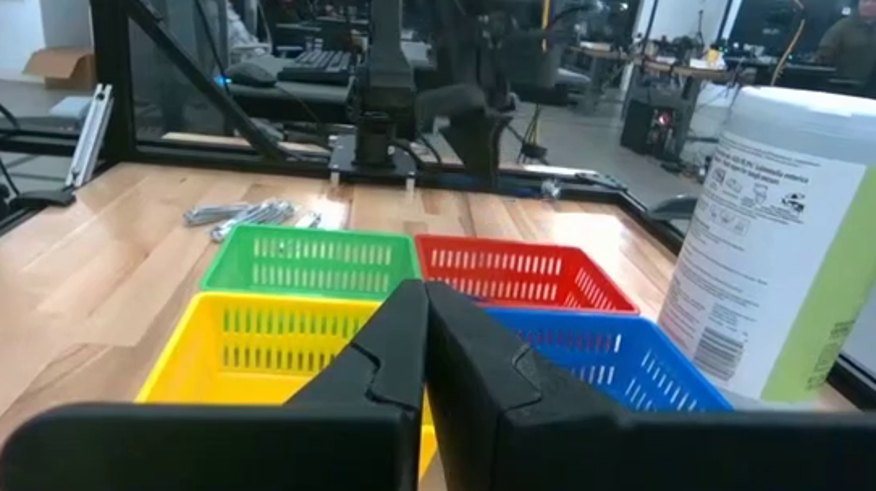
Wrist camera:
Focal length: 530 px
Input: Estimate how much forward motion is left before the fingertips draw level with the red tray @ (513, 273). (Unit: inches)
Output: 12.6 inches
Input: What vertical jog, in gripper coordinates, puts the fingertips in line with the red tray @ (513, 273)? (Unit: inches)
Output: 6.3 inches down
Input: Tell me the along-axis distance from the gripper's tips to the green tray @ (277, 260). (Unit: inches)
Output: 12.2 inches
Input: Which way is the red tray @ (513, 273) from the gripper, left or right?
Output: right
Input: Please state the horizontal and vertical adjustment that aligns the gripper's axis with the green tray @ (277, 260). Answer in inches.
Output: 4.0 inches left and 5.6 inches down
